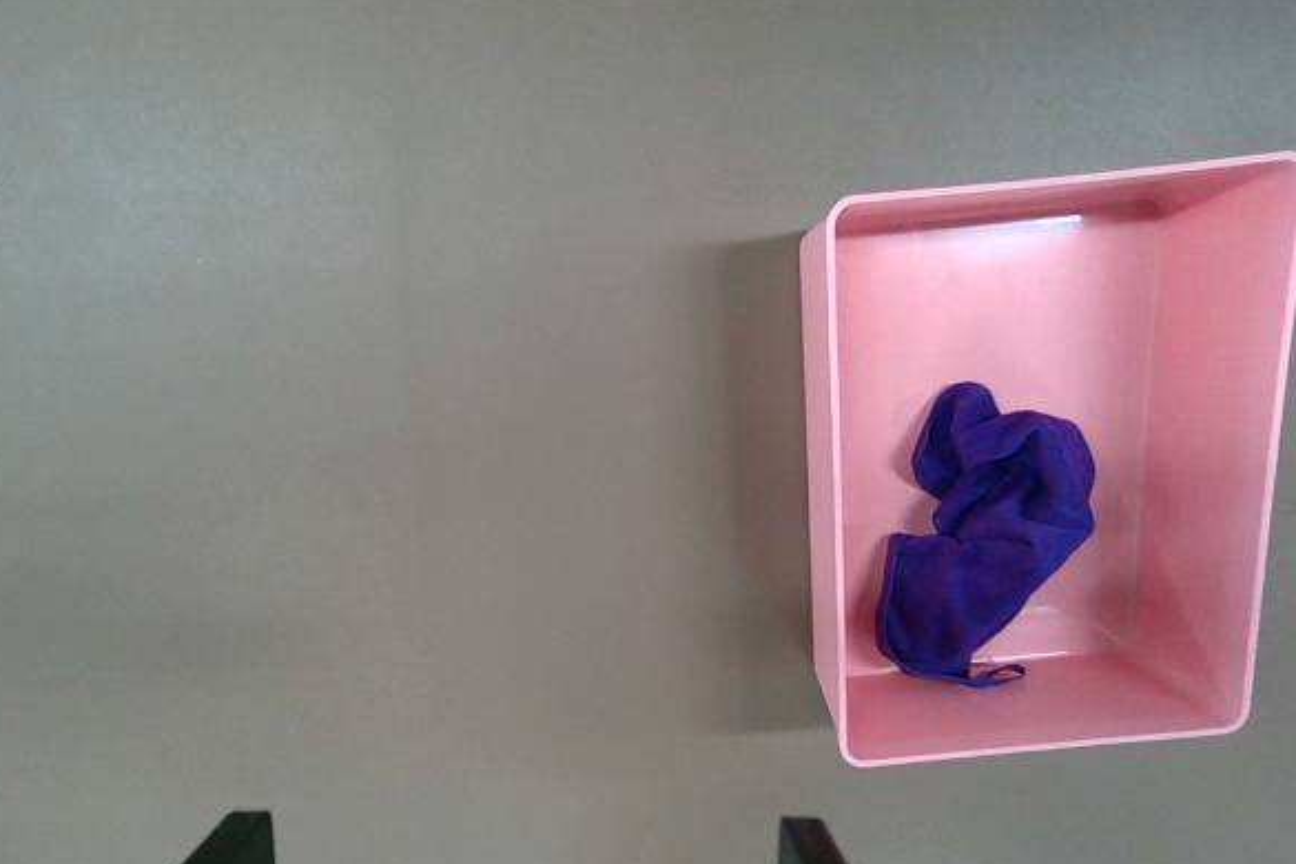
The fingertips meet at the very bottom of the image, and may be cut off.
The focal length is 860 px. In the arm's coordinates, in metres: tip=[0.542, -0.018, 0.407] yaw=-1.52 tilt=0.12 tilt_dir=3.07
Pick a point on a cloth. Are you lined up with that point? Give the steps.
Cloth: at (984, 528)
Spot straight below the gripper: (578, 470)
Error right in the image ≈ 0.252 m
Error up in the image ≈ -0.031 m
Image right, in the arm's axes = (cos(yaw), sin(yaw)) = (cos(-1.52), sin(-1.52)) = (0.051, -0.999)
Image up, in the arm's axes = (-sin(yaw), cos(yaw)) = (0.999, 0.051)
Move = error right · image right + error up · image up = 0.252 · (0.051, -0.999) + (-0.031) · (0.999, 0.051) = (-0.018, -0.253) m
Goal = tip + move = (0.542, -0.018) + (-0.018, -0.253) = (0.524, -0.271) m
Distance to move = √((-0.018)² + (-0.253)²) = 0.254 m
Lined up (within 0.02 m)? 0.254 ≥ 0.02, so no
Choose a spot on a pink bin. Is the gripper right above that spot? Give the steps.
Pink bin: at (825, 477)
Spot straight below the gripper: (578, 470)
Error right in the image ≈ 0.145 m
Error up in the image ≈ 0.006 m
Image right, in the arm's axes = (cos(yaw), sin(yaw)) = (cos(-1.52), sin(-1.52)) = (0.051, -0.999)
Image up, in the arm's axes = (-sin(yaw), cos(yaw)) = (0.999, 0.051)
Move = error right · image right + error up · image up = 0.145 · (0.051, -0.999) + 0.006 · (0.999, 0.051) = (0.013, -0.145) m
Goal = tip + move = (0.542, -0.018) + (0.013, -0.145) = (0.555, -0.163) m
Distance to move = √(0.013² + (-0.145)²) = 0.146 m
Lined up (within 0.02 m)? 0.146 ≥ 0.02, so no
